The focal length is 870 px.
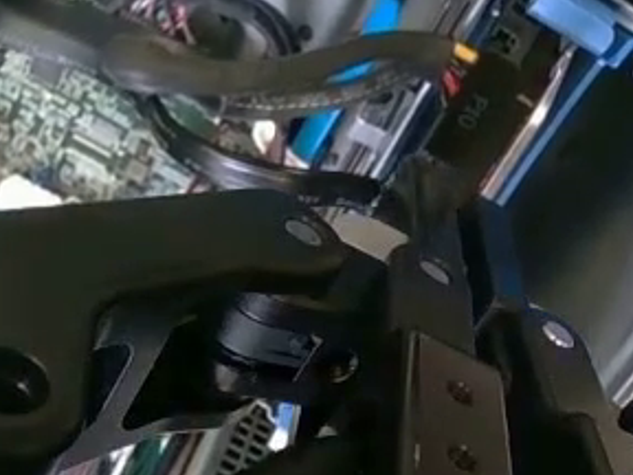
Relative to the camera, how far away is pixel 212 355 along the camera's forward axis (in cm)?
10.9

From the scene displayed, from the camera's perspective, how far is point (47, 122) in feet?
1.075

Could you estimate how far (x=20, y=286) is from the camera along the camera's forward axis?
0.085 metres

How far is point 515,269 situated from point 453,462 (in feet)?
0.198

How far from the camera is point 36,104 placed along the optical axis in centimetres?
32.6

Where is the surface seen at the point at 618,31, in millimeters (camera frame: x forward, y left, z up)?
(174, -62, 42)

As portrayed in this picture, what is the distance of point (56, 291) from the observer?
0.284 feet

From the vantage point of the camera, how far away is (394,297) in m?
0.111

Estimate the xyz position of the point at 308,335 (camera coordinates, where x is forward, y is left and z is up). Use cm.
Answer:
(11.1, 0.1, -1.2)

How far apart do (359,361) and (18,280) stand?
4.2cm

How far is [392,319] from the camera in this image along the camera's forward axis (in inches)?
4.19

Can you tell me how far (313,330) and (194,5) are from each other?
8.32 inches

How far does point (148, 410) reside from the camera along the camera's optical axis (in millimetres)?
107

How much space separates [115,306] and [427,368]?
3.4 centimetres

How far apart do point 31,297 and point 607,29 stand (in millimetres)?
115

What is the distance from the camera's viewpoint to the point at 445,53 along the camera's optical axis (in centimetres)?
16.3

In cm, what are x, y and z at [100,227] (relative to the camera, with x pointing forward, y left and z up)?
(9.8, 2.3, 0.1)

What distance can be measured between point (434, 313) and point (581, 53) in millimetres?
90
